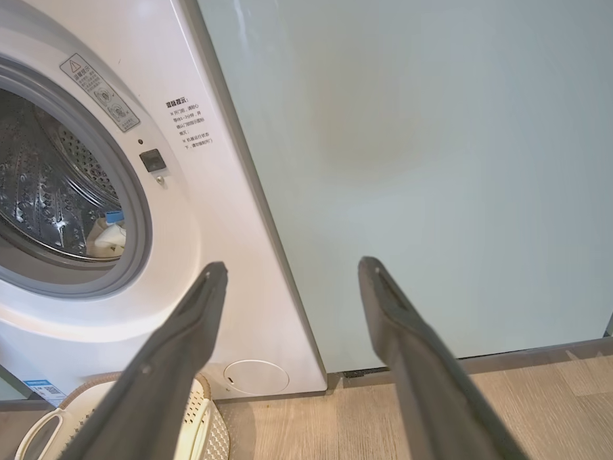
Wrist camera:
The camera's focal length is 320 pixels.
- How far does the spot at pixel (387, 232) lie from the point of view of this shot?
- 14.5 inches
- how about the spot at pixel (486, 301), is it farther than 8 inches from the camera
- Yes
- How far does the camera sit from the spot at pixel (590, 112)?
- 11.5 inches
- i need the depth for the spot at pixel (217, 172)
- 12.9 inches
